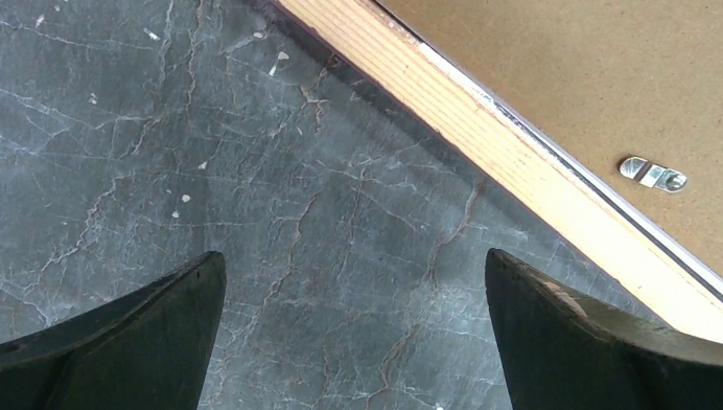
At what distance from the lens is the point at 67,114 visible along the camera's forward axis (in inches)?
6.04

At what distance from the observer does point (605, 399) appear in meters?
0.078

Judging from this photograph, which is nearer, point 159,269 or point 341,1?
point 341,1

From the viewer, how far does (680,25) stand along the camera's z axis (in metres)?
0.145

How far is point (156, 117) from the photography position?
15.5cm

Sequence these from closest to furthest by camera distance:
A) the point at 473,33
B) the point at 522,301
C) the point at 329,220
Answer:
the point at 522,301 < the point at 473,33 < the point at 329,220

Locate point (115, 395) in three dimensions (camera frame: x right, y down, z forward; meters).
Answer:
(-0.044, 0.034, 0.080)

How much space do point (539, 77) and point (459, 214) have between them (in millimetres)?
54

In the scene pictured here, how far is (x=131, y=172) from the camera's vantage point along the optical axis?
159 mm

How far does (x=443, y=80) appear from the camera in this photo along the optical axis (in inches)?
5.37

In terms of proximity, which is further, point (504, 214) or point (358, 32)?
point (504, 214)

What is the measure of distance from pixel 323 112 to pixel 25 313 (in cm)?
13.6

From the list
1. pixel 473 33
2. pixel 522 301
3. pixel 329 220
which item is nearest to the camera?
pixel 522 301

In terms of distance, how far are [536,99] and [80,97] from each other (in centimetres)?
15.4

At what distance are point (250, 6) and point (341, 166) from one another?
61 mm

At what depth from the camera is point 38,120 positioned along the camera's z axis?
0.153 metres

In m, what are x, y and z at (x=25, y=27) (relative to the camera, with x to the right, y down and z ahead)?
(-0.110, -0.058, 0.146)

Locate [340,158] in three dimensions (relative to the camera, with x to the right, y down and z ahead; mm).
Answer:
(-8, -17, 161)

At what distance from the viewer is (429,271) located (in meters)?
0.172

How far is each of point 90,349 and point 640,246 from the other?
16.6 cm

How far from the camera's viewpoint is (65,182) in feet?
0.520

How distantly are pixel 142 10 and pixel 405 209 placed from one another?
0.112 metres

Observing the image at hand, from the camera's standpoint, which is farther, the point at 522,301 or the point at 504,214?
the point at 504,214
